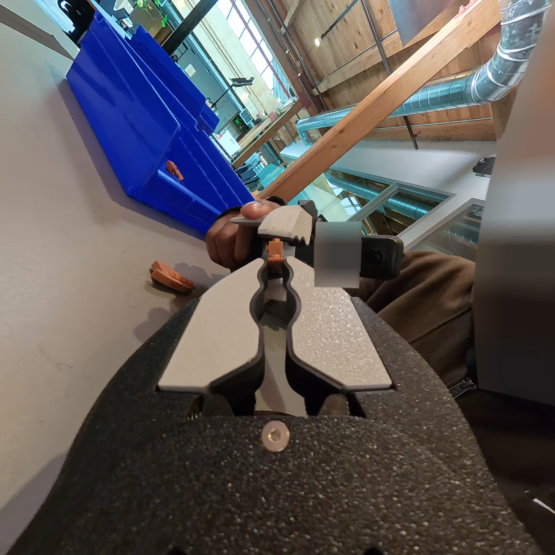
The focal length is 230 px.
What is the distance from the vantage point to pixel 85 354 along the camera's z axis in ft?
0.42

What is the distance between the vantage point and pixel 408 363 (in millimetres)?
69

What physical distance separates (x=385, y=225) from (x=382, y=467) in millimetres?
5259

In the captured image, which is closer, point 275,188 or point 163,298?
point 163,298

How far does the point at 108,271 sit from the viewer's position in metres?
0.18

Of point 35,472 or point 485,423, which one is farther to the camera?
point 485,423

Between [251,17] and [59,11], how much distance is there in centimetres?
308.9

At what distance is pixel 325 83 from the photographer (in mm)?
4658

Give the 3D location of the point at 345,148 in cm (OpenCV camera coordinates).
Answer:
(51.6, -98.1, 177.4)

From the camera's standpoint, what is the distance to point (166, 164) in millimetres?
475

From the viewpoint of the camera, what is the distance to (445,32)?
155.3 cm

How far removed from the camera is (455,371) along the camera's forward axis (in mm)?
265

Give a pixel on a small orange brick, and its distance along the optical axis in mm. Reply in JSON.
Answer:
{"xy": [275, 251], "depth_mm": 135}

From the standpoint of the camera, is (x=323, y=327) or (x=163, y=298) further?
(x=163, y=298)

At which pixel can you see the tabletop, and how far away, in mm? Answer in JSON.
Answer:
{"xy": [60, 270], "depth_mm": 147}

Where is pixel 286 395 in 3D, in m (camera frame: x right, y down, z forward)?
(0.011, 0.142, 0.281)

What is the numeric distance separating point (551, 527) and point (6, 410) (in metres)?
0.33

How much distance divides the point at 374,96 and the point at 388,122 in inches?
122.06

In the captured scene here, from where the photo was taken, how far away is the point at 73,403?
0.361 feet
